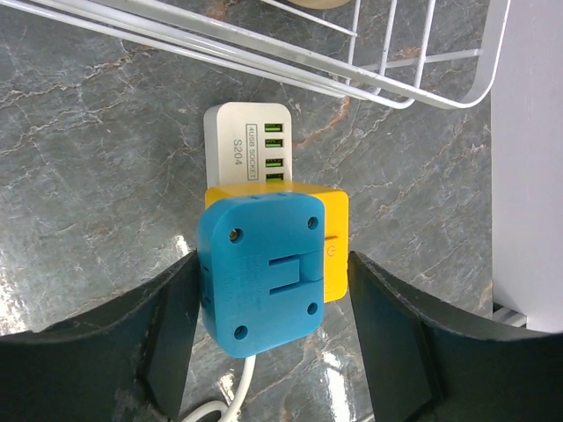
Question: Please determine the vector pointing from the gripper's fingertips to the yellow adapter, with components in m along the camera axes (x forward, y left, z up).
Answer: (0.021, -0.029, 0.027)

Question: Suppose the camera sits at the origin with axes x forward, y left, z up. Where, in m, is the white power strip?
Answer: (0.202, 0.019, 0.045)

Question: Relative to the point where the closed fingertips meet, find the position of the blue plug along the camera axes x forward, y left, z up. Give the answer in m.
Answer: (-0.013, 0.006, 0.009)

